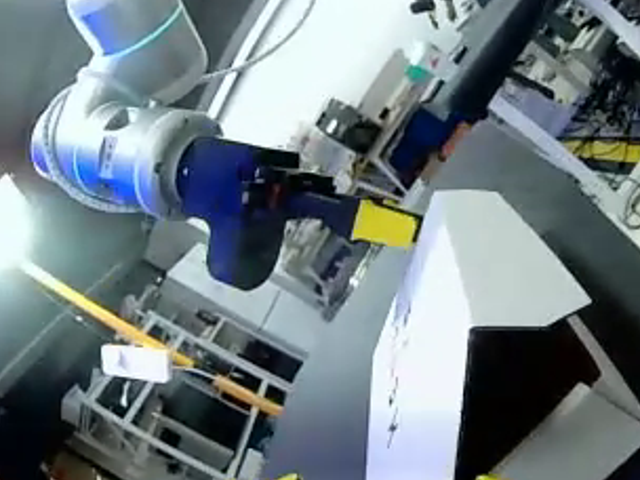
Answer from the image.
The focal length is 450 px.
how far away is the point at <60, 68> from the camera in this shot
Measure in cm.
304.9
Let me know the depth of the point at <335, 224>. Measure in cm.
28.7
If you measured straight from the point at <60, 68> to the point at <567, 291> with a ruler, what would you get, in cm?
399.0
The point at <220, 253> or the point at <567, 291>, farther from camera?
point at <220, 253>
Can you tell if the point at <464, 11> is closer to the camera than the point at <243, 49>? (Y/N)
Y.
